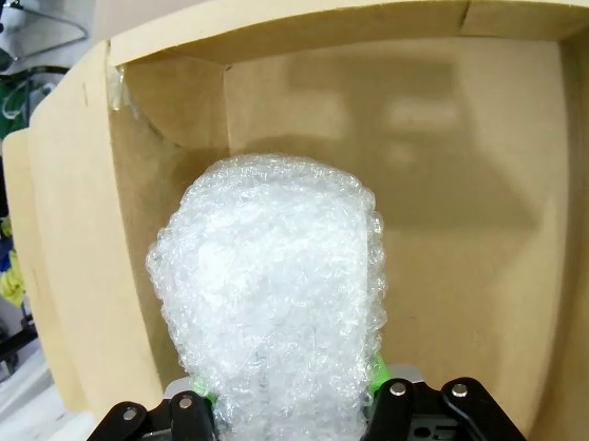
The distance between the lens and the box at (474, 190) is 6.8 inches.
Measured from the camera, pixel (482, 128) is 6.6 inches away.
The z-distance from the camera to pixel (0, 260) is 46.1 inches.
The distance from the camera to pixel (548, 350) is 6.9 inches.
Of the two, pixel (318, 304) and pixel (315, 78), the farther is pixel (315, 78).
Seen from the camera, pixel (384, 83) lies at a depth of 6.8 inches.
